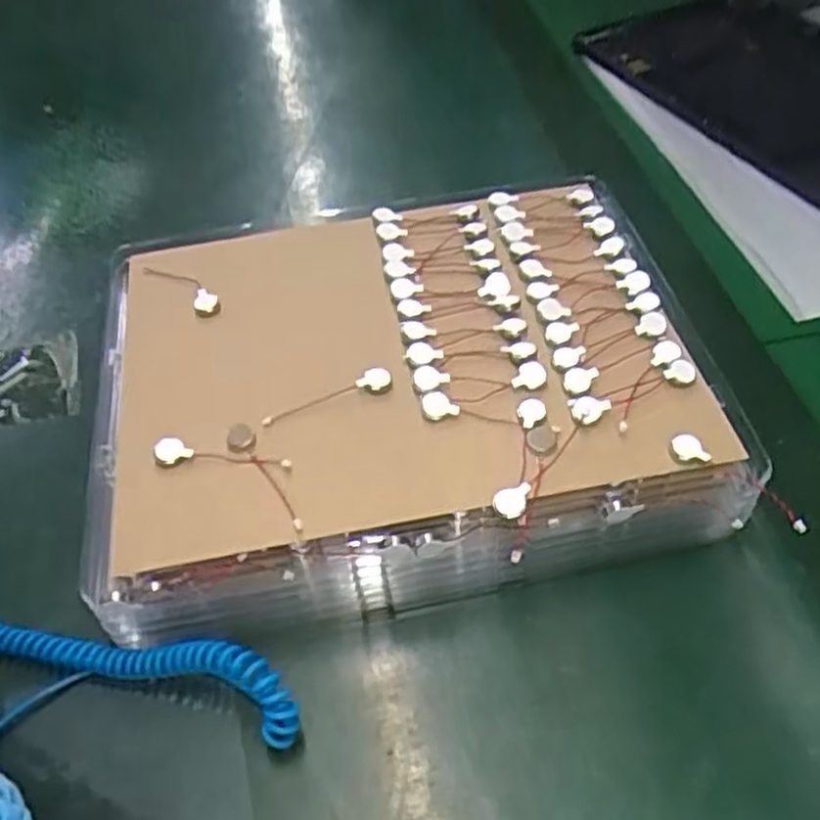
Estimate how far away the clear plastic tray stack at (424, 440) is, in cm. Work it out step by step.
Endpoints: (82, 549), (767, 453)
Real size ≈ 25.8 cm
Size in the image = √((767 − 82)² + (549 − 453)²) = 692 px
Focal length ≈ 780 px
Depth = focal length × real size ÷ size in the image = 780 × 25.8 ÷ 692 = 29.1 cm
